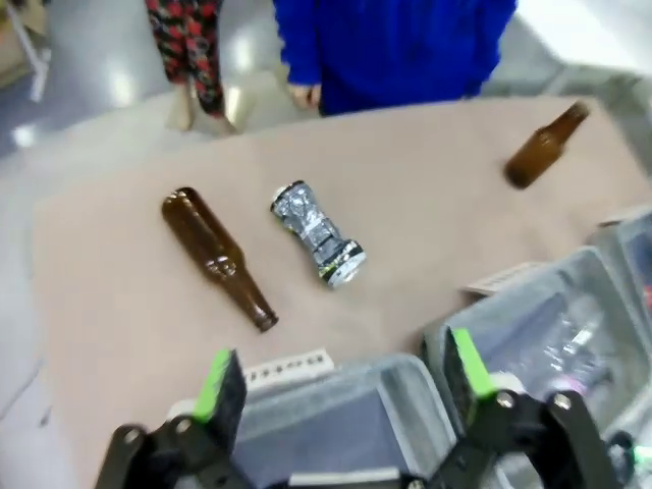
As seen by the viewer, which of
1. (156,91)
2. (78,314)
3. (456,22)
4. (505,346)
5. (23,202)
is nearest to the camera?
(78,314)

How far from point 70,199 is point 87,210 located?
40mm

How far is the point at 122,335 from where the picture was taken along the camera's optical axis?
39.0cm

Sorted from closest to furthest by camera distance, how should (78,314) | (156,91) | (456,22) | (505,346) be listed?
(78,314) → (505,346) → (456,22) → (156,91)

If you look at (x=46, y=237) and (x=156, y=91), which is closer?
(x=46, y=237)

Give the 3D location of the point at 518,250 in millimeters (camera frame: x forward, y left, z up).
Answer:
(506, -289, 0)

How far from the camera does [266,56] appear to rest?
1.669 m

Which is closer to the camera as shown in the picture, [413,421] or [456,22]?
[413,421]

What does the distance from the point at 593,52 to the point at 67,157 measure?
223.8 cm

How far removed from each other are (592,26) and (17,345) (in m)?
2.685

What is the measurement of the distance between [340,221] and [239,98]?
4.545 ft

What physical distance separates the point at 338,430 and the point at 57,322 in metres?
0.374

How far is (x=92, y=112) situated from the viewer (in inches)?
60.29

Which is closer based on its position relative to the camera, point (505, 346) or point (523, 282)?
point (523, 282)

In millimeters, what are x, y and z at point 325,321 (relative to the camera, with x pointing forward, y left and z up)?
(432, 1, -84)

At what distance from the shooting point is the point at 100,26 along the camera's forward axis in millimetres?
1660

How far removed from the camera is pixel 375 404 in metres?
0.397

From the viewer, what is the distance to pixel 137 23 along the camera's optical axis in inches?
67.23

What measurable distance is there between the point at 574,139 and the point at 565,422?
0.773 meters

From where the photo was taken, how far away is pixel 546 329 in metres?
0.456

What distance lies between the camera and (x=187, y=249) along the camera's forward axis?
40.2 cm

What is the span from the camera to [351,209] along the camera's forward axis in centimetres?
49.2

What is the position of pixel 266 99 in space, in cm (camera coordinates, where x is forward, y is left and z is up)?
(163.4, 28.1, 71.1)
